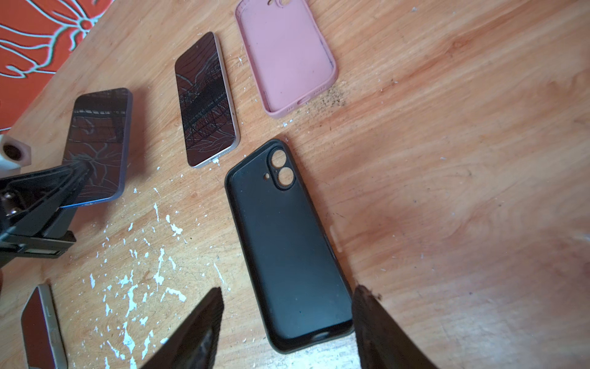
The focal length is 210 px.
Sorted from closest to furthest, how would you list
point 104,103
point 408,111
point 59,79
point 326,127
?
1. point 408,111
2. point 326,127
3. point 104,103
4. point 59,79

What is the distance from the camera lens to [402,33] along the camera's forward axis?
0.16 metres

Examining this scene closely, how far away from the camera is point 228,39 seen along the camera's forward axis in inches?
9.50

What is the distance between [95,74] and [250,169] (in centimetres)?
42.3

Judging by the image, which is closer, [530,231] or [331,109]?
[530,231]

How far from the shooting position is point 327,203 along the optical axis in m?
0.17

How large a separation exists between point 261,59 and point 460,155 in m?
0.19

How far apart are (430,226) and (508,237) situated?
3.8 cm

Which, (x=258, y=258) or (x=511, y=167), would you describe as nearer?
(x=511, y=167)

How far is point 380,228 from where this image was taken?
0.15m

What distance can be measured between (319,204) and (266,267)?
0.222 ft

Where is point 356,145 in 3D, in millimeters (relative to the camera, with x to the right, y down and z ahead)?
(48, -29, 165)

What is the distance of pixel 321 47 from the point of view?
0.608 feet

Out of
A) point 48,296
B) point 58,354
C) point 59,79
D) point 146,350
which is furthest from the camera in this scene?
point 59,79

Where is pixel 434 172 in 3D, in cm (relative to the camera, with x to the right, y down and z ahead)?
(9.4, -0.8, 14.2)

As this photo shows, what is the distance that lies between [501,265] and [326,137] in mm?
133

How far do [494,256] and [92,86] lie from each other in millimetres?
596

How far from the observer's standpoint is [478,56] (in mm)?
141

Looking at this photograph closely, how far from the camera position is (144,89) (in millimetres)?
298

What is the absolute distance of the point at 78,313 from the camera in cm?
28.6

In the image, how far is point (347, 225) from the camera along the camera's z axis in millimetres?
160

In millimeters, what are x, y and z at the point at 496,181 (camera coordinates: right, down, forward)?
(121, -2, 129)
